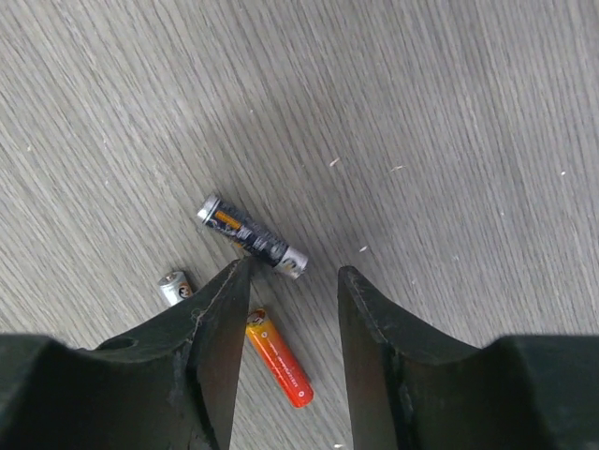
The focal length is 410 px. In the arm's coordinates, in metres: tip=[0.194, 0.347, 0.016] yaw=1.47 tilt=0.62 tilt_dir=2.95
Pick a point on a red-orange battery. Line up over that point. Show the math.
Red-orange battery: at (269, 342)
Going straight down, the gripper lands at: (291, 270)
Error right in the picture ≈ -0.009 m
Error up in the picture ≈ -0.027 m
Picture right, in the arm's axes = (cos(yaw), sin(yaw)) = (cos(1.47), sin(1.47)) = (0.101, 0.995)
Picture up, in the arm's axes = (-sin(yaw), cos(yaw)) = (-0.995, 0.101)
Move = error right × picture right + error up × picture up = -0.009 × (0.101, 0.995) + (-0.027) × (-0.995, 0.101) = (0.026, -0.012) m
Target = tip + move = (0.194, 0.347) + (0.026, -0.012) = (0.220, 0.335) m
Distance to move = √(0.026² + (-0.012)²) = 0.029 m
Lined up already (within 0.02 m)? 0.029 ≥ 0.02, so no
